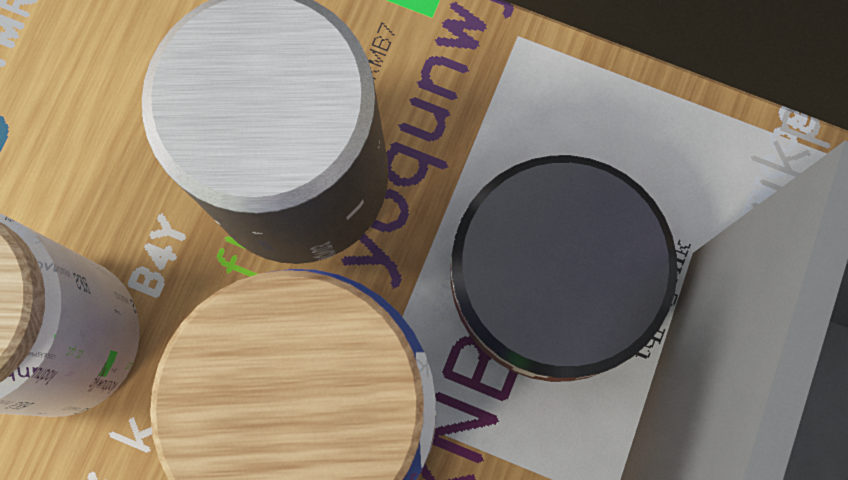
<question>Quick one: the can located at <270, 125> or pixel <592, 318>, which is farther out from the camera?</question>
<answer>pixel <592, 318></answer>
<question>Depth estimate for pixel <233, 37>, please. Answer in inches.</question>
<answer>about 13.8 inches</answer>
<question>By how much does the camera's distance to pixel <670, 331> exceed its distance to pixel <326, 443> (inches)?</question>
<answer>about 5.5 inches</answer>
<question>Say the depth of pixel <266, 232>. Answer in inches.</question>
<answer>about 14.9 inches</answer>
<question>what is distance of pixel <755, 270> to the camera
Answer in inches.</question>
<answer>about 12.9 inches</answer>
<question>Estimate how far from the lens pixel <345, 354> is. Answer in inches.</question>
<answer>about 11.9 inches</answer>
